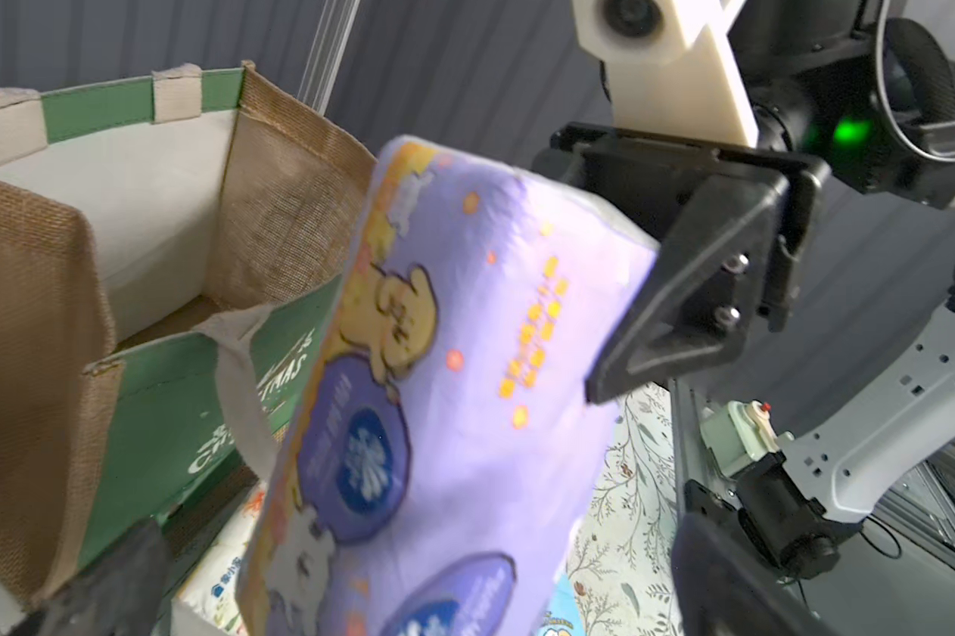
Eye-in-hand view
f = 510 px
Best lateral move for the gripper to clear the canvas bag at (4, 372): right.
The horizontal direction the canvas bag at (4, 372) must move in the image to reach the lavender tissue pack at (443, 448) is right.
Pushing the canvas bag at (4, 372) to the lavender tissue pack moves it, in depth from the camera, closer
